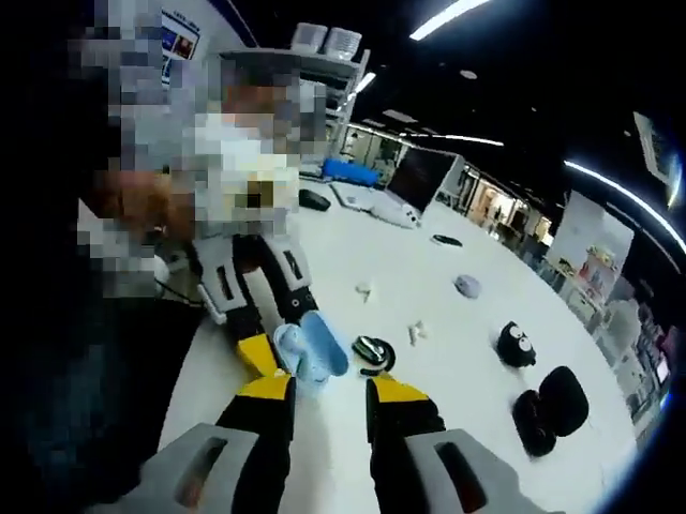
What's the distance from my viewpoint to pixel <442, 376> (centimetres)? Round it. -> 19 cm.
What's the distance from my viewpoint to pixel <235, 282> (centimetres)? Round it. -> 15 cm.
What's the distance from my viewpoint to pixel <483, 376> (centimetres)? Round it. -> 20 cm.
